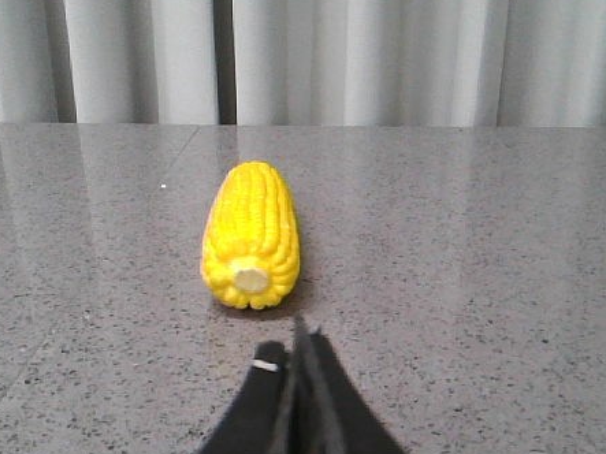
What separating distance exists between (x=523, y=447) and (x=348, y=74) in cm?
48.7

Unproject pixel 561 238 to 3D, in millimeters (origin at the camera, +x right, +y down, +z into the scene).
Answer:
(165, 7, 439)

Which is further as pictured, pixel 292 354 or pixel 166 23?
pixel 166 23

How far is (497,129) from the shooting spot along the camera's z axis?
0.711 metres

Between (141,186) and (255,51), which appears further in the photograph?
(255,51)

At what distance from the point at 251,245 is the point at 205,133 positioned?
38.2 centimetres

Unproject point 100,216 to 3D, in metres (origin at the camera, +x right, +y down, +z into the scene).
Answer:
(-0.141, -0.007, 0.467)

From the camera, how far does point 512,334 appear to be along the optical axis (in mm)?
330

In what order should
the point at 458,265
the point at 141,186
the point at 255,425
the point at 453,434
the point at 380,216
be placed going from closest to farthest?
the point at 255,425
the point at 453,434
the point at 458,265
the point at 380,216
the point at 141,186

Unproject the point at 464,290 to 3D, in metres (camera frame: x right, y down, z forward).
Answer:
(0.087, 0.034, 0.370)

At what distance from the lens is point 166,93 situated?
0.712 metres

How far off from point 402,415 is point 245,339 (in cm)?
8.7

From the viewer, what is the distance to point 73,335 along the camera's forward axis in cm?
32.5

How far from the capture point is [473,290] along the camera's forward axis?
37.0 centimetres

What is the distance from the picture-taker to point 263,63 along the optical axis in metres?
0.681

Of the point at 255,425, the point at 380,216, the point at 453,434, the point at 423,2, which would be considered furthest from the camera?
the point at 423,2

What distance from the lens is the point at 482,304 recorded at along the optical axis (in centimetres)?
35.7

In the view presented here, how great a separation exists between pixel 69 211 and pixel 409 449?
1.044ft

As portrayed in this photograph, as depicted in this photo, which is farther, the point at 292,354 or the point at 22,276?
the point at 22,276

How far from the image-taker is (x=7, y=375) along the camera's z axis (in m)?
0.295

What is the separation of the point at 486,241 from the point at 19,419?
0.952 ft

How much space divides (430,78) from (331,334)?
1.428 ft

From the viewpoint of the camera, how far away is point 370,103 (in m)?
0.690
